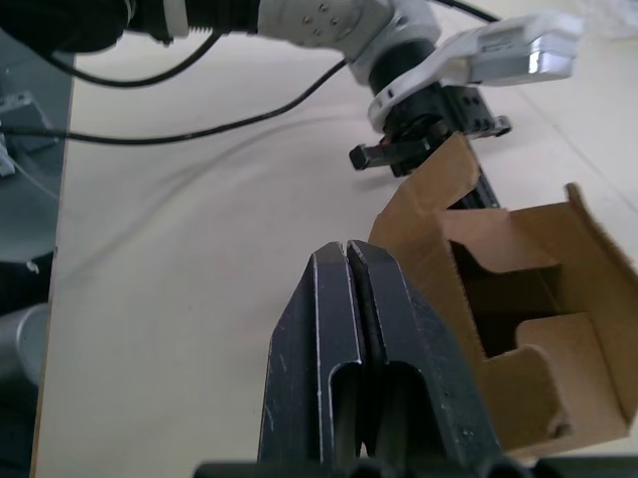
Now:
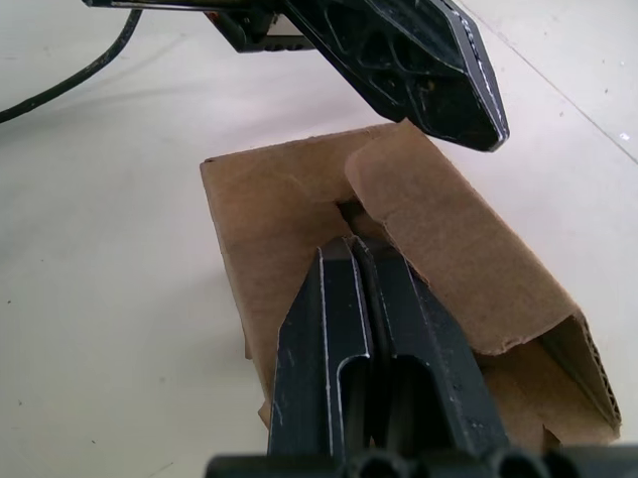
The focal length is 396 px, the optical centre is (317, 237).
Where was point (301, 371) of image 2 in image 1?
on the gripper
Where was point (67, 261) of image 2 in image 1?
[220, 287]
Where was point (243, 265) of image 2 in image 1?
hidden
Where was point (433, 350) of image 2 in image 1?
on the gripper
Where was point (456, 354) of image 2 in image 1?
on the gripper
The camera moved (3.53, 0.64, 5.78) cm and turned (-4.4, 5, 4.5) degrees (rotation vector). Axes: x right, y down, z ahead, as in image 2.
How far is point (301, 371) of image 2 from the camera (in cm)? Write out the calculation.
Same point in image 1: it moves with the camera, so can't triangulate
Depth ≈ 5.9 cm
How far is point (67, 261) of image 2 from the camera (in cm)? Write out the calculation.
Same point in image 1: (220, 287)
Lens distortion: small
Without the rotation = (220, 287) rotated by (4.4, -5, -4.5) degrees = (187, 266)
Parallax in x = 187 - 67 = 120 px
Pixels from centre = 187 - 317 = -130 px
Depth = (focal length * move right - pixels from centre * move ahead) / parallax = (396 * 3.53 - (-130) * 5.78) / 120 = (1397.88 - (-751.4)) / 120 = 2149.28 / 120 = 17.9 cm
